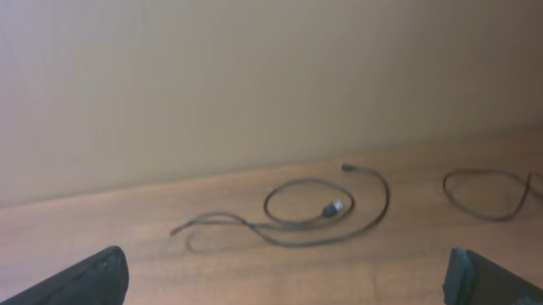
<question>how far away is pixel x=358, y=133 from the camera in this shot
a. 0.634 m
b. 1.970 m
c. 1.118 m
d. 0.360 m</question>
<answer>a</answer>
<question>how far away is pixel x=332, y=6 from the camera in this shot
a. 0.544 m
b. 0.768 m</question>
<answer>a</answer>
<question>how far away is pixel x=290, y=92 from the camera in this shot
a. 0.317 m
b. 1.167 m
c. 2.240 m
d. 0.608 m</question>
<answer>d</answer>
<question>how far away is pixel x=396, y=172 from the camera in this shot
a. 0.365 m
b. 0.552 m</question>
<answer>b</answer>
